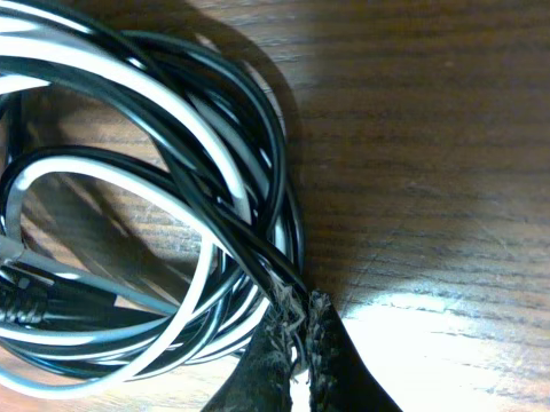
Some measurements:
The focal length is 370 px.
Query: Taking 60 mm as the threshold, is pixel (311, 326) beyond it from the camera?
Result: yes
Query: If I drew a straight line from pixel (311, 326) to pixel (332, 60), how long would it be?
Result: approximately 54 mm
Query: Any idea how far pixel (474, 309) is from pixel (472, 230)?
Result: approximately 21 mm
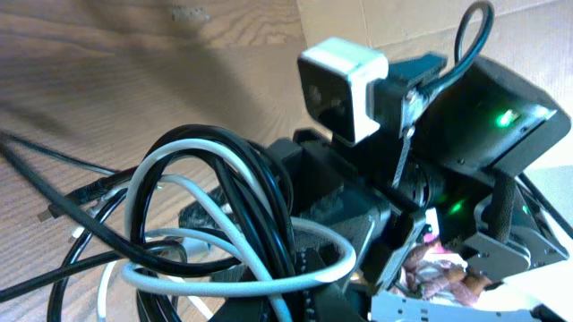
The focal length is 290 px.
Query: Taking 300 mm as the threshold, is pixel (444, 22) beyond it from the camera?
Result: yes
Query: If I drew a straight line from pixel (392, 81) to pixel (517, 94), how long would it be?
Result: approximately 88 mm
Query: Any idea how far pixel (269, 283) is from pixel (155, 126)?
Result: approximately 295 mm
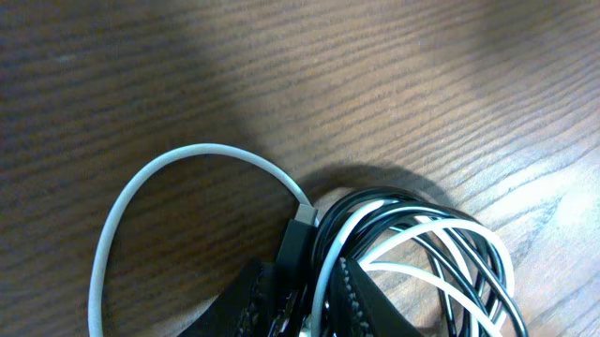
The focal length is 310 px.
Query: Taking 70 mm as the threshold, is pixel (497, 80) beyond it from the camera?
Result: yes
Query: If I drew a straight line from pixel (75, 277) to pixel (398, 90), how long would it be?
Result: approximately 122 mm
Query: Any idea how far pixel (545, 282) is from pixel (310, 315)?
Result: approximately 153 mm
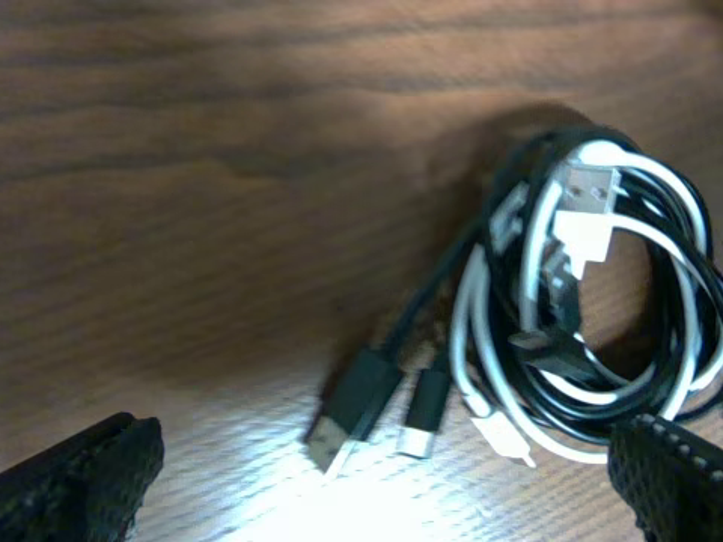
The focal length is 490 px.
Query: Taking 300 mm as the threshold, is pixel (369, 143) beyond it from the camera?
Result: no
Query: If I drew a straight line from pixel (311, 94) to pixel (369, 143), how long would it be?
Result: approximately 21 mm
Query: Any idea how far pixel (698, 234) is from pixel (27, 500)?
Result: approximately 175 mm
